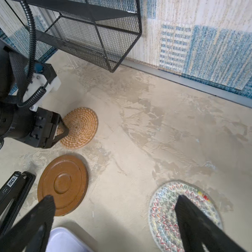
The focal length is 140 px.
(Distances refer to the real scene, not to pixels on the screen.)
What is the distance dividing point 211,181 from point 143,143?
0.432ft

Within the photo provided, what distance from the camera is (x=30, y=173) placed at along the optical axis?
31.0 centimetres

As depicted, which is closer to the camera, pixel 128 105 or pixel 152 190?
pixel 152 190

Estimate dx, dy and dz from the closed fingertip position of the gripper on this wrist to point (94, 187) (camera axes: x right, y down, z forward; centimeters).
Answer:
(-5.4, 6.4, 18.4)

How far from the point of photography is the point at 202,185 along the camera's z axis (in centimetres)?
25.4

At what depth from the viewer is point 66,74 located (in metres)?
0.45

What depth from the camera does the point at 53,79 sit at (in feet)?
0.89

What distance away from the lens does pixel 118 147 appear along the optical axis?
308mm

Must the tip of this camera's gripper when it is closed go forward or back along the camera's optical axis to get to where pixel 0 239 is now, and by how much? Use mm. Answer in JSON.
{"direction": "back", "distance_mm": 38}

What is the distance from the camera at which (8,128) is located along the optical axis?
7.98 inches

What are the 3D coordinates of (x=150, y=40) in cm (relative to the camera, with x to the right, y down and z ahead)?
(6.1, -20.4, 36.6)

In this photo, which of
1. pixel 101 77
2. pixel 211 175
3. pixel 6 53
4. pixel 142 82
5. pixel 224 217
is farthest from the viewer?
pixel 101 77

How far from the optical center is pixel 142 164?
28.4cm

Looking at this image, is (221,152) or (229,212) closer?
(229,212)

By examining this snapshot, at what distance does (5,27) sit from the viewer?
0.43 m

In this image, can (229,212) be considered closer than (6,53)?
No

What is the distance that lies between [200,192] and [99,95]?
11.93 inches

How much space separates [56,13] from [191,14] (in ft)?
1.44

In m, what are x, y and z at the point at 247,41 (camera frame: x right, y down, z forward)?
(0.211, -0.139, 0.265)

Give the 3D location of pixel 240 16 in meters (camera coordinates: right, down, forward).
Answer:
(0.186, -0.168, 0.246)

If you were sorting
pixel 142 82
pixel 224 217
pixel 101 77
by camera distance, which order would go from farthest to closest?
pixel 101 77
pixel 142 82
pixel 224 217

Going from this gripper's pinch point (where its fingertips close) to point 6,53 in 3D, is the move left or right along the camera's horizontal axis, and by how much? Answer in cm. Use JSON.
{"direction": "left", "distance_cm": 13.0}

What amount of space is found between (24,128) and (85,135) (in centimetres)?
12.9

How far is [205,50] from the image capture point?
31.3cm

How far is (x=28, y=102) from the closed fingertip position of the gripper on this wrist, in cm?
17.8

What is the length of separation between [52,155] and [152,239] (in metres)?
0.26

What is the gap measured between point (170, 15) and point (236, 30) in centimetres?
12.3
